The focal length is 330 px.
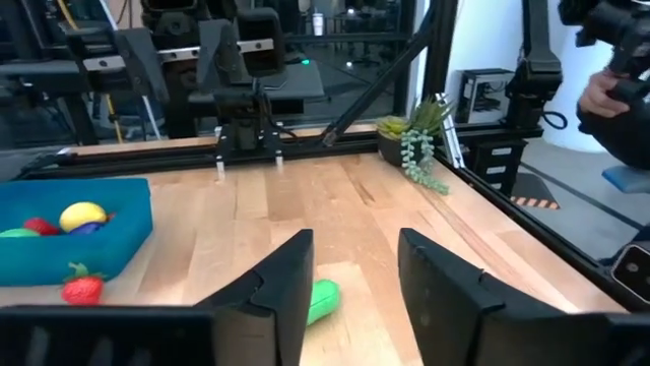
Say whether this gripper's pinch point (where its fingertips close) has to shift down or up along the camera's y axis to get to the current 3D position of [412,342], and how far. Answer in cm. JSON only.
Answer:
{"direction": "down", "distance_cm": 11.4}

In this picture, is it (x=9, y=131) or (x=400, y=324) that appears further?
(x=9, y=131)

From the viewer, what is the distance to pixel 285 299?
0.210 ft

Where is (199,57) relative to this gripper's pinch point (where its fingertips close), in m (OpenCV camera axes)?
(-0.120, -0.129, 0.169)

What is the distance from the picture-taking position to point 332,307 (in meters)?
0.297

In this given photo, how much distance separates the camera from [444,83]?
617 millimetres

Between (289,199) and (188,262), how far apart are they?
0.174 meters

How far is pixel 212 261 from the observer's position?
0.373 m

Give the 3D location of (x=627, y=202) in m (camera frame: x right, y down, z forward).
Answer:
(1.919, 0.106, 2.087)

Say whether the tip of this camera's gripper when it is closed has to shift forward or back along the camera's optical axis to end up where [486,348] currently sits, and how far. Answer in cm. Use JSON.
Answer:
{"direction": "back", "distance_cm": 5.2}

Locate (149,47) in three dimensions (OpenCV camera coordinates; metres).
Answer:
(-0.157, -0.122, 0.286)

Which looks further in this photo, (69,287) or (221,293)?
(69,287)

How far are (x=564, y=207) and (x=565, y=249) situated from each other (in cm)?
205.9

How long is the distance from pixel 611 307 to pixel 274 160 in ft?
1.658

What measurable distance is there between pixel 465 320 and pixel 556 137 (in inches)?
135.44

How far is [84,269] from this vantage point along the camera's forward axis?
33.1cm

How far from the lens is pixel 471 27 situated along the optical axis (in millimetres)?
3055

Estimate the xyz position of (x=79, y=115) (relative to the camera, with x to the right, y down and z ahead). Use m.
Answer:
(-1.310, -0.374, 1.717)

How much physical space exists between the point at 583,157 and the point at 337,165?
301.6 centimetres

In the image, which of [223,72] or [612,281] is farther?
[612,281]

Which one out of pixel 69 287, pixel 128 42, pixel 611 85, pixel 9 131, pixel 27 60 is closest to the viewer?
pixel 128 42

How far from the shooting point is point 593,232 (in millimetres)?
1818

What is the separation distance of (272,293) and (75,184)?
1.529 ft

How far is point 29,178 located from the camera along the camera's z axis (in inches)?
21.03

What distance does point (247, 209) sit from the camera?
1.544 feet

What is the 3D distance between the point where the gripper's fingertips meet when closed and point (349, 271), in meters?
0.260

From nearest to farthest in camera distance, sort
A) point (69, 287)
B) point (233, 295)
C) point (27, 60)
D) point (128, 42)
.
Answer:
point (233, 295) → point (128, 42) → point (69, 287) → point (27, 60)
